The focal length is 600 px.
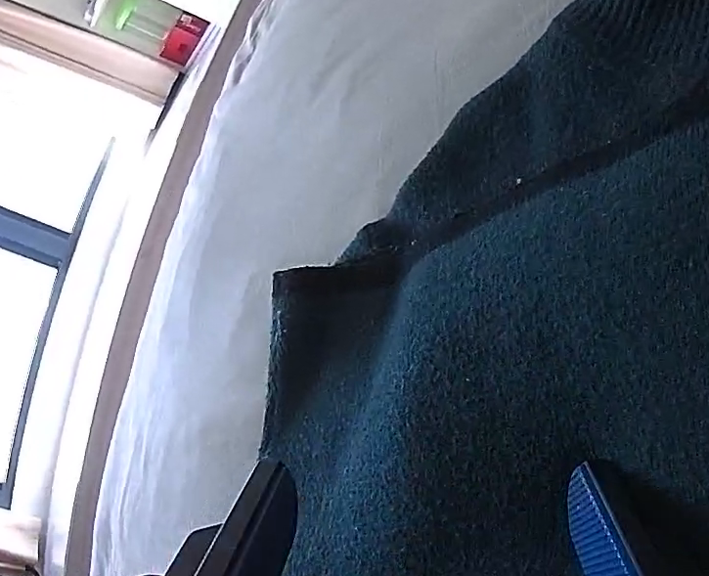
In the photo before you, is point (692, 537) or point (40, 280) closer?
point (692, 537)

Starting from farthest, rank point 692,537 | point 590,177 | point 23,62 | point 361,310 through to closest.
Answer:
1. point 23,62
2. point 361,310
3. point 590,177
4. point 692,537

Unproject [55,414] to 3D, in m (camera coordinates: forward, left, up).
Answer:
(1.806, 1.005, -0.399)

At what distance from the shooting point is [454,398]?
0.15 m

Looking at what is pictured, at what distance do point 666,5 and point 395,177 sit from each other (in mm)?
130

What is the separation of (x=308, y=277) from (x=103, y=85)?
212.9 centimetres

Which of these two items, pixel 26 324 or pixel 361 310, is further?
pixel 26 324

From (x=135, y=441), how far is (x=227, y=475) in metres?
0.26

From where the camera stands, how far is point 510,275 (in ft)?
0.51

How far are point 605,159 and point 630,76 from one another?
2.7 cm

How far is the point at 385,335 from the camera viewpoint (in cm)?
19.8

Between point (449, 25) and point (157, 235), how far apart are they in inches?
50.34

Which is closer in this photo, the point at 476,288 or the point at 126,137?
the point at 476,288

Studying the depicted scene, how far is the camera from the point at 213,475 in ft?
1.00

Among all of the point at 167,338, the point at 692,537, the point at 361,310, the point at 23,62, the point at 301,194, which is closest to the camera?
the point at 692,537

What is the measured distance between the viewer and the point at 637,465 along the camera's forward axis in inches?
4.29

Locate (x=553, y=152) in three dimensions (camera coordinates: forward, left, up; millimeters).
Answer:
(161, -55, 39)

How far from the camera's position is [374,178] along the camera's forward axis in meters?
0.26

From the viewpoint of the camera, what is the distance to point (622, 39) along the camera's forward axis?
0.15 meters

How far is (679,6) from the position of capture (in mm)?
137

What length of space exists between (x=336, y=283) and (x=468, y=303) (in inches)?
3.03

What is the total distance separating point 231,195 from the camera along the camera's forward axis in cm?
47.9

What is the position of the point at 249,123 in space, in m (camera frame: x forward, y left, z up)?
(0.527, 0.096, 0.147)
